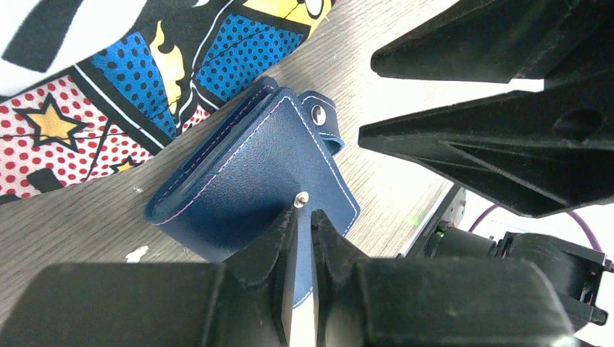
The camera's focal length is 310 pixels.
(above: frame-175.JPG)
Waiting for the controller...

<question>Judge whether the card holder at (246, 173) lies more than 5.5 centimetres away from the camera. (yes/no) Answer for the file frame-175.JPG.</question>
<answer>yes</answer>
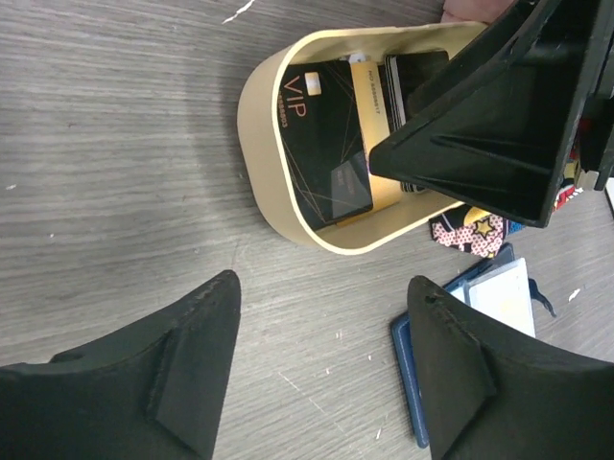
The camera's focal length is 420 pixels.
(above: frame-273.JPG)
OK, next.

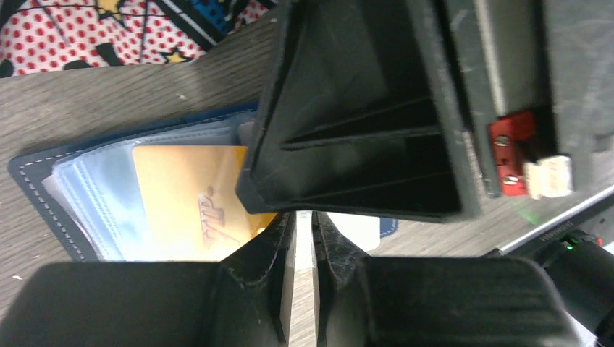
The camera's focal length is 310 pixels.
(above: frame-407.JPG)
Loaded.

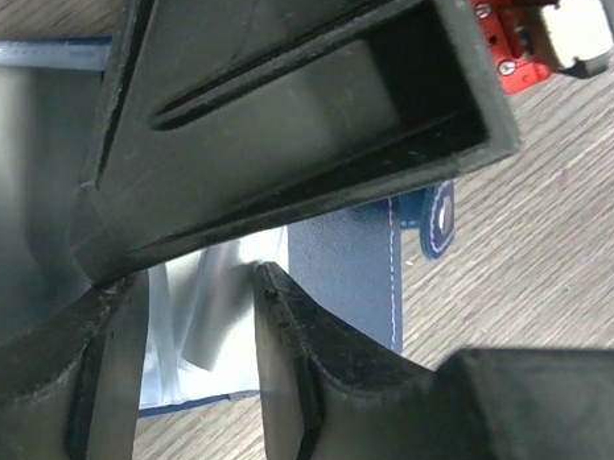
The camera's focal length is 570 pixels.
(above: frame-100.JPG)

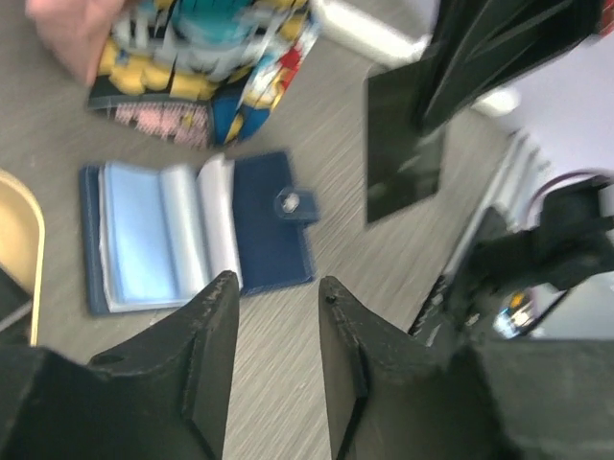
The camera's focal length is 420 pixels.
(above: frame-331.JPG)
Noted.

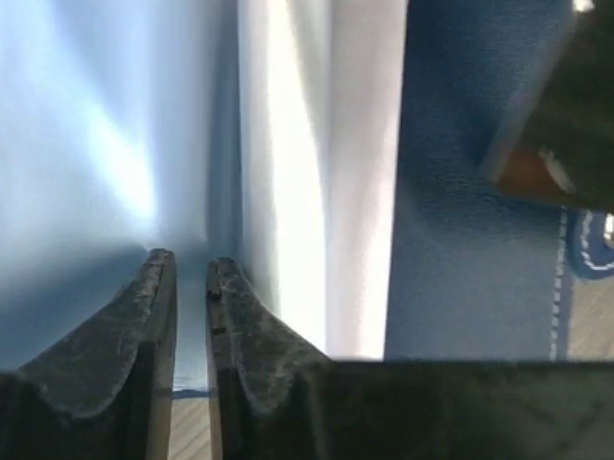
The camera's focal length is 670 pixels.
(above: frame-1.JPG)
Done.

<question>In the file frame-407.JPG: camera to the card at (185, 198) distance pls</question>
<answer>12.9 centimetres</answer>
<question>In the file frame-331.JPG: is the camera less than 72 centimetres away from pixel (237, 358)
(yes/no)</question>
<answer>yes</answer>
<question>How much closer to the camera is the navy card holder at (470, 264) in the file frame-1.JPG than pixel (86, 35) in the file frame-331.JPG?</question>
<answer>10.1 centimetres</answer>
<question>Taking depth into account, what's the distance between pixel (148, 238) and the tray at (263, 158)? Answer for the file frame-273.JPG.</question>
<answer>6.1 centimetres</answer>
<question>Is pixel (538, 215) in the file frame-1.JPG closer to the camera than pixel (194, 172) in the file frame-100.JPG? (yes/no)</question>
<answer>no</answer>
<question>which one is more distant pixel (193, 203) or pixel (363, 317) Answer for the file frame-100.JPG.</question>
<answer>pixel (363, 317)</answer>
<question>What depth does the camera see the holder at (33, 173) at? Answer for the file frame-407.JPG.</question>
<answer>11.2 centimetres</answer>
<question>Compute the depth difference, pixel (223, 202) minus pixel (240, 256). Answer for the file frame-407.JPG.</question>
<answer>5.1 centimetres</answer>
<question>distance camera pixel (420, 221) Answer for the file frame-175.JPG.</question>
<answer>34.2 centimetres</answer>
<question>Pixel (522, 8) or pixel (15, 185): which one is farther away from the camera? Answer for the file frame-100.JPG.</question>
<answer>pixel (15, 185)</answer>
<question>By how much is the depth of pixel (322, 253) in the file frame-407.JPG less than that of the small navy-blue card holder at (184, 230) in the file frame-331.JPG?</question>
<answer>19.4 centimetres</answer>
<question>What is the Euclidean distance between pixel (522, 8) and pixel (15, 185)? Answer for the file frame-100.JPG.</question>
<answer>11.2 centimetres</answer>
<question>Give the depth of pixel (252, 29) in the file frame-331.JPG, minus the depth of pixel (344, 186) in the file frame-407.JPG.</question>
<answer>23.9 centimetres</answer>
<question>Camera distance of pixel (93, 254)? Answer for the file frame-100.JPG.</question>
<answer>10.7 centimetres</answer>
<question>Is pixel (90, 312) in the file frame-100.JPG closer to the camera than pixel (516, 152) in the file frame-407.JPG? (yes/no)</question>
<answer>no</answer>
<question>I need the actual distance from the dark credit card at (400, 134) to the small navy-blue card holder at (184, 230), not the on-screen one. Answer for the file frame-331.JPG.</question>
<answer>15.9 centimetres</answer>
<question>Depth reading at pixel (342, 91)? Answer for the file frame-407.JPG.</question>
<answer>8.1 centimetres</answer>
